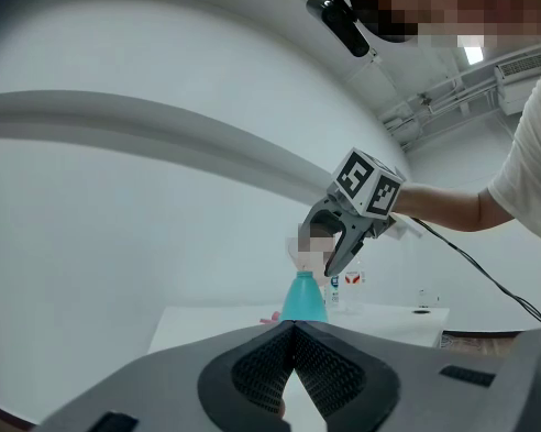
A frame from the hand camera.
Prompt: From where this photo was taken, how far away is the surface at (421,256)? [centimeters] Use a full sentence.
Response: In camera coordinates, the surface at (421,256) has a depth of 185 centimeters.

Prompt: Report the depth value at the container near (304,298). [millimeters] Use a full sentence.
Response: The container near (304,298) is at a depth of 206 millimeters.

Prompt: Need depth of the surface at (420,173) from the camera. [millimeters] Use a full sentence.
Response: From where the picture was taken, the surface at (420,173) is about 2268 millimeters away.

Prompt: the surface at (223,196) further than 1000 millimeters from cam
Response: nope

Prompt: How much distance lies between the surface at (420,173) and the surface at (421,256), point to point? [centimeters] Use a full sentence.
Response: The distance from the surface at (420,173) to the surface at (421,256) is 153 centimeters.

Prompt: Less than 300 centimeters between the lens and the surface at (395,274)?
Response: yep

